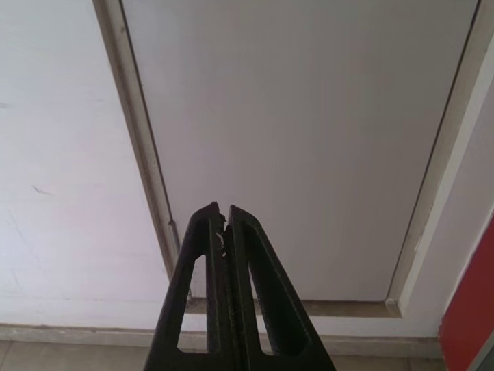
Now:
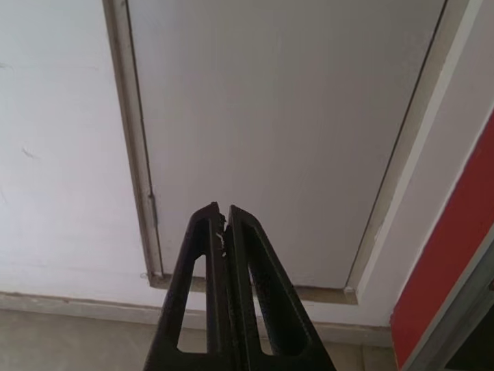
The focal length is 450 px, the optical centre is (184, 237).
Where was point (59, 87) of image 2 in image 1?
[65, 122]
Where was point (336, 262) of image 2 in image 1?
[374, 274]
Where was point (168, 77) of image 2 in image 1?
[178, 99]
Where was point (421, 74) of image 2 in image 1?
[457, 71]
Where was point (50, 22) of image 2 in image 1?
[49, 57]
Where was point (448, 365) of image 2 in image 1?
out of view
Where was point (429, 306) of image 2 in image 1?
[484, 320]
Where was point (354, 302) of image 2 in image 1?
[397, 315]
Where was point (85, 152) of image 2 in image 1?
[98, 184]
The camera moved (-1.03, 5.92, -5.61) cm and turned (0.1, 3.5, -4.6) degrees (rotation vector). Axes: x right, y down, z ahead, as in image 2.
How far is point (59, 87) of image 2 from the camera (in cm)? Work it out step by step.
Same point in image 1: (65, 122)
Lens distortion: small
Corrected for the turn = (65, 122) rotated by (-0.1, -3.5, 4.6) degrees = (45, 110)
Shift in y = 110 - 87 = 23 px
Pixels from centre = 110 - 237 = -127 px
Depth = (focal length * move down - pixels from centre * move ahead) / shift = (450 * 5.92 - (-127) * (-5.61)) / 23 = (2664 - 712.47) / 23 = 1951.53 / 23 = 84.8 cm
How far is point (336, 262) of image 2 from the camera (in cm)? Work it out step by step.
Same point in image 1: (374, 274)
Lens distortion: small
Corrected for the turn = (374, 274) rotated by (-0.1, -3.5, 4.6) degrees = (339, 288)
Shift in y = 288 - 262 = 26 px
Pixels from centre = 288 - 237 = 51 px
Depth = (focal length * move down - pixels from centre * move ahead) / shift = (450 * 5.92 - 51 * (-5.61)) / 26 = (2664 - (-286.11)) / 26 = 2950.11 / 26 = 113.5 cm
